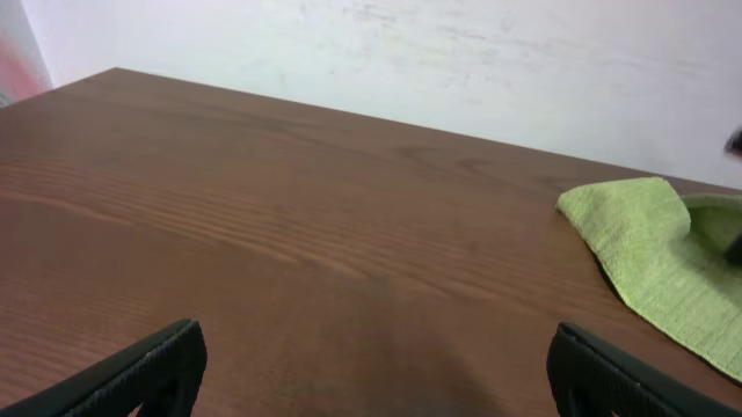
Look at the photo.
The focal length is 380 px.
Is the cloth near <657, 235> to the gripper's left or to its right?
Right
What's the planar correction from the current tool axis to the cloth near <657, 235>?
11.5in to the right, 4.7in down
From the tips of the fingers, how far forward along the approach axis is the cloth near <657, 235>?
10.3in
